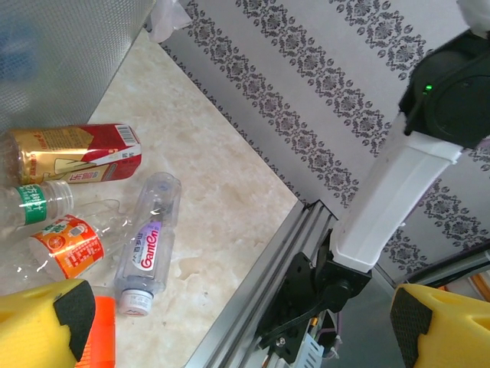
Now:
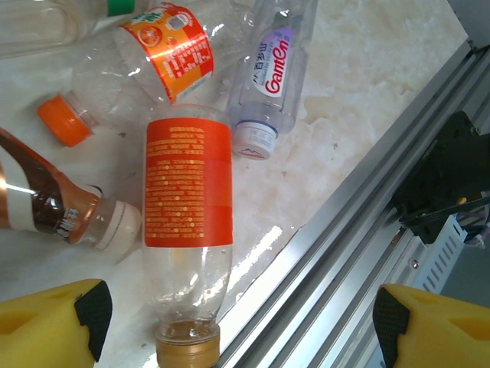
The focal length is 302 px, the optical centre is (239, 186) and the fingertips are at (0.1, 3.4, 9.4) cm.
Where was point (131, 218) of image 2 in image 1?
out of view
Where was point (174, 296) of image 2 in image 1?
out of view
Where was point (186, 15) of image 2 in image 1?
[83, 225]
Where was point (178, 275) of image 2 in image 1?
out of view
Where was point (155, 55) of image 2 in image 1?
[59, 254]
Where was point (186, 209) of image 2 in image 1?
out of view
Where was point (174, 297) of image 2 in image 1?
out of view
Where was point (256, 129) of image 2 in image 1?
[136, 294]
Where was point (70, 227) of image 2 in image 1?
out of view
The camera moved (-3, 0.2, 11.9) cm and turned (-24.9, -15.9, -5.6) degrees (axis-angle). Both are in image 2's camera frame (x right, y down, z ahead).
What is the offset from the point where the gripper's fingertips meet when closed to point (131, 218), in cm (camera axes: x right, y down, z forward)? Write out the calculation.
Same point in image 1: out of view, so can't triangulate
Depth ≈ 18.5 cm
Right of the camera = (x − centre x) × depth ÷ focal length = (131 − 239) × 18.5 ÷ 302 = -6.6 cm
Down from the camera = (y − centre y) × depth ÷ focal length = (218 − 186) × 18.5 ÷ 302 = 2.0 cm
From the fingertips = (right, down, depth) − fingertips = (-6.6, 2.0, 18.5) − (0.1, 3.4, 9.4) = (-6.7, -1.4, 9.1) cm
Between the fingers? no
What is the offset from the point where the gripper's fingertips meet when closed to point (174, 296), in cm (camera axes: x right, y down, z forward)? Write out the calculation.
Same point in image 1: out of view, so can't triangulate
Depth ≈ 17.7 cm
Right of the camera = (x − centre x) × depth ÷ focal length = (174 − 239) × 17.7 ÷ 302 = -3.8 cm
Down from the camera = (y − centre y) × depth ÷ focal length = (296 − 186) × 17.7 ÷ 302 = 6.4 cm
From the fingertips = (right, down, depth) − fingertips = (-3.8, 6.4, 17.7) − (0.1, 3.4, 9.4) = (-3.9, 3.0, 8.3) cm
Between the fingers? no
